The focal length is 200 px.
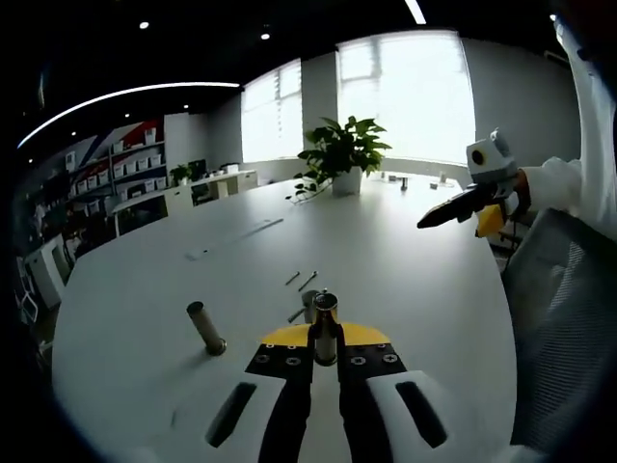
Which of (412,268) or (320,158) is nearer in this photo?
(412,268)

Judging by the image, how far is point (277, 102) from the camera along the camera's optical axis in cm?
304.9

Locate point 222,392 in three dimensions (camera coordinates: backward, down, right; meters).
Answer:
(-0.136, 0.149, -0.096)

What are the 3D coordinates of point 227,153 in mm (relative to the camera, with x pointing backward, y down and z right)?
(-4343, -2021, -2345)

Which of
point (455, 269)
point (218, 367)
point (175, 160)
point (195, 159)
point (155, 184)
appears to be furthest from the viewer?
point (195, 159)

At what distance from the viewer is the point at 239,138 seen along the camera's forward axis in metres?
3.926

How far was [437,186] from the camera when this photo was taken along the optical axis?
109.7 cm

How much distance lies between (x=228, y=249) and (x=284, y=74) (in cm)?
373.1

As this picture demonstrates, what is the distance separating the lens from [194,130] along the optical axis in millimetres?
4179

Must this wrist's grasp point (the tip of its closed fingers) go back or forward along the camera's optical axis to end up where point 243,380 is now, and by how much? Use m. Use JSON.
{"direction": "back", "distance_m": 0.061}

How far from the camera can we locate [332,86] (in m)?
2.320

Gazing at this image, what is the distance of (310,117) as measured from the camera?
2.697 m

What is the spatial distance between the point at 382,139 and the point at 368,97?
1.999 ft

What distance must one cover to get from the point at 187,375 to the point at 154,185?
17.176ft

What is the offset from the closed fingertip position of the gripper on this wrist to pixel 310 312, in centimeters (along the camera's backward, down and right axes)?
(-6.3, 1.1, -1.4)

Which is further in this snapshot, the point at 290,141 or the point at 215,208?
the point at 290,141

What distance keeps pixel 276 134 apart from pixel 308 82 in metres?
1.146

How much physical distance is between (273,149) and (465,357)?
3.883m

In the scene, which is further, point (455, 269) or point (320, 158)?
point (320, 158)

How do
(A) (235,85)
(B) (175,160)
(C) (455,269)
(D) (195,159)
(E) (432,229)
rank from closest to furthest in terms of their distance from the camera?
1. (C) (455,269)
2. (E) (432,229)
3. (A) (235,85)
4. (B) (175,160)
5. (D) (195,159)

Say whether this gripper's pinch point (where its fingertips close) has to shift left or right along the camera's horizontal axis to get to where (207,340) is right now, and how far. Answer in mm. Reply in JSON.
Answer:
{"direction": "left", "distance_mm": 125}

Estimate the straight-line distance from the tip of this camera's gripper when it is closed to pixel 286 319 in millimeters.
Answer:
140

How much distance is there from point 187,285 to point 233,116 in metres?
4.912

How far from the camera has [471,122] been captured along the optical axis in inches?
61.72

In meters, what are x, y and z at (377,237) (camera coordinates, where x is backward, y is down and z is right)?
(-0.458, 0.004, 0.126)

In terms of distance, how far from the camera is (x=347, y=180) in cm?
86.3

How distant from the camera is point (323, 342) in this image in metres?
0.112
